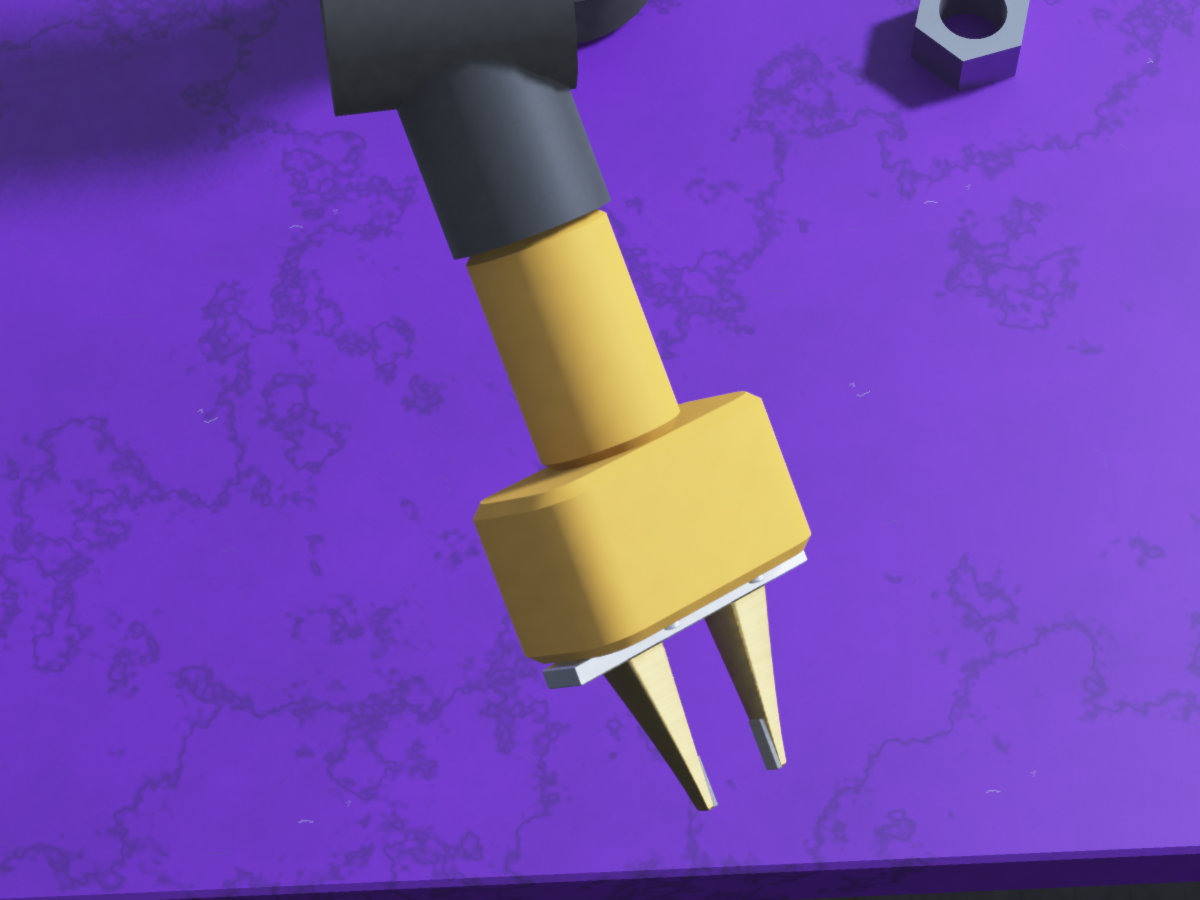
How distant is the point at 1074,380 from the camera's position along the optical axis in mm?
1308

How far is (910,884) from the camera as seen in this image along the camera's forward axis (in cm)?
124.2

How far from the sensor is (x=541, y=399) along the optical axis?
3.397 ft

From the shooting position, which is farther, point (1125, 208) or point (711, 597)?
point (1125, 208)

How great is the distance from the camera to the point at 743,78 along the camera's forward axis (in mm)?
1363

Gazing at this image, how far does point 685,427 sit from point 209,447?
295mm

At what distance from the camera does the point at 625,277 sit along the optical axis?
1.040m

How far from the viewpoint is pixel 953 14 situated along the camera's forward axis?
4.514 feet

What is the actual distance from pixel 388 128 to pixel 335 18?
1.144ft

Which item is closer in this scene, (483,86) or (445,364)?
(483,86)

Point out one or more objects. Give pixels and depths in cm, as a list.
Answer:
- nut (965, 53): 134.5 cm

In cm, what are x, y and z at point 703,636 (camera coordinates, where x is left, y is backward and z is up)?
(-3.5, -126.2, -6.3)

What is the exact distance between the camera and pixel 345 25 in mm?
1005

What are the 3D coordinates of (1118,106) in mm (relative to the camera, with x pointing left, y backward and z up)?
(-187, -1360, 124)

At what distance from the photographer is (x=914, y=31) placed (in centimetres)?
135.3

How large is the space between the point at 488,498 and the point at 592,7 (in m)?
0.348

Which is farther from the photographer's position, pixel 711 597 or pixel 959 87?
pixel 959 87

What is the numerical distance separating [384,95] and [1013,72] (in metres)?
0.401
